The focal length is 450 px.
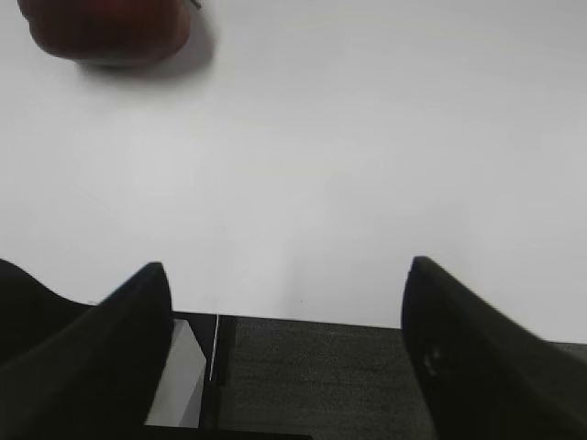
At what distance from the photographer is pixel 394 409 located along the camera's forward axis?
911 millimetres

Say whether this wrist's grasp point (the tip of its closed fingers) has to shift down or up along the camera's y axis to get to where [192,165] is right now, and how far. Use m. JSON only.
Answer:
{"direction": "up", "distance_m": 0.049}

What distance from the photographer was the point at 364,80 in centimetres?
27.8

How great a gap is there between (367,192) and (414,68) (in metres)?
0.082

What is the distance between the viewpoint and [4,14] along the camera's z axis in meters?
0.269

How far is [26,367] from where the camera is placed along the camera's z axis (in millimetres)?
73

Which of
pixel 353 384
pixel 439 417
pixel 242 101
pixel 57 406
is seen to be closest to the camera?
pixel 57 406

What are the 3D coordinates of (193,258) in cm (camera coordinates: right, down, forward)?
(-6.3, 3.4, 27.5)

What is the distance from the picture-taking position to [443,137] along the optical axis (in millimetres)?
280

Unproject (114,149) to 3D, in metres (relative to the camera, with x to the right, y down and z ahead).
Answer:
(-0.110, -0.032, 0.273)

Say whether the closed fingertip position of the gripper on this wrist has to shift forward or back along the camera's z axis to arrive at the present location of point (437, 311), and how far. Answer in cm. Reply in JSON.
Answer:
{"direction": "back", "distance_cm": 2.2}

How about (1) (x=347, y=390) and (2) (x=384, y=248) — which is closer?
(2) (x=384, y=248)

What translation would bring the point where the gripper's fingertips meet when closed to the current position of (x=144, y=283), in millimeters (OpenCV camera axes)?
(-33, -7, -19)

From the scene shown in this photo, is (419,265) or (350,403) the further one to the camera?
(350,403)

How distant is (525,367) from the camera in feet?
0.238

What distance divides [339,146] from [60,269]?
18.4cm

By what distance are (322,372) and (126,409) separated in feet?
2.859

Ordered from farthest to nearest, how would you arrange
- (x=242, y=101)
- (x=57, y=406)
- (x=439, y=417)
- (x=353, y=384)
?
(x=353, y=384) > (x=242, y=101) > (x=439, y=417) > (x=57, y=406)

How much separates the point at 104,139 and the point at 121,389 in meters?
0.216

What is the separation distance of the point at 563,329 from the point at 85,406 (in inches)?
11.52

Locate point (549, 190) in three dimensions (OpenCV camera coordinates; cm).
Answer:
(15.8, -0.8, 28.2)

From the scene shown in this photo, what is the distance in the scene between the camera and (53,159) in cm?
27.2

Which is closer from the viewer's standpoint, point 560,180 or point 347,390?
point 560,180

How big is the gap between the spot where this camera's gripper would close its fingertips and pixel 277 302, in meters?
0.159

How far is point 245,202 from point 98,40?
11.6cm

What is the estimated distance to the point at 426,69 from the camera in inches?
10.98

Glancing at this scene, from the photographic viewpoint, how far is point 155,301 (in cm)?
10.5
